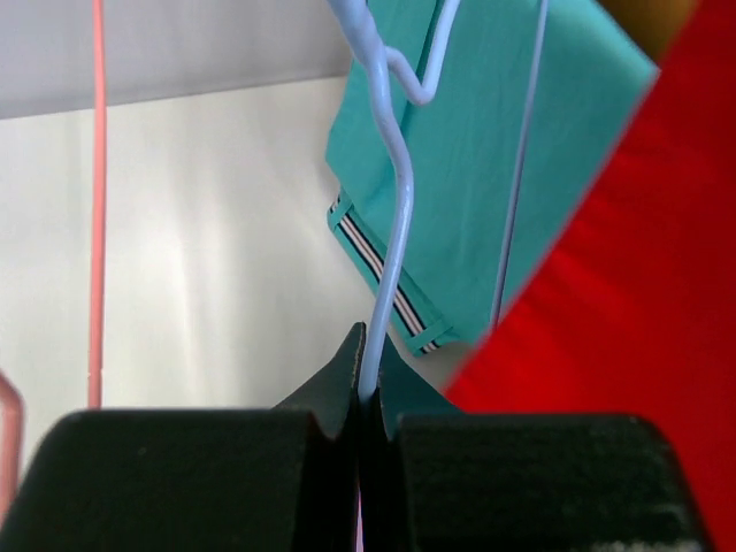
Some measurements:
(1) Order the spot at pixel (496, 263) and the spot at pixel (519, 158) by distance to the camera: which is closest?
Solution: The spot at pixel (519, 158).
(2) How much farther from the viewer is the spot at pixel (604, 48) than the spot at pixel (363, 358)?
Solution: Approx. 9.6 cm.
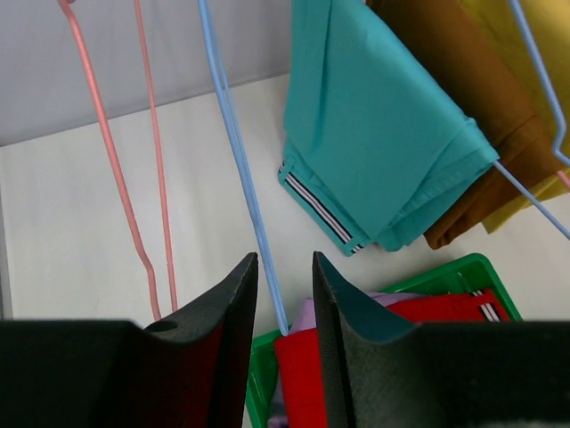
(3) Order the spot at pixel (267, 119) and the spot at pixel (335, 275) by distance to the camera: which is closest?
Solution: The spot at pixel (335, 275).
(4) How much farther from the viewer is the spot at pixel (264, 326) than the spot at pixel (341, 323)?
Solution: Approx. 43.1 cm.
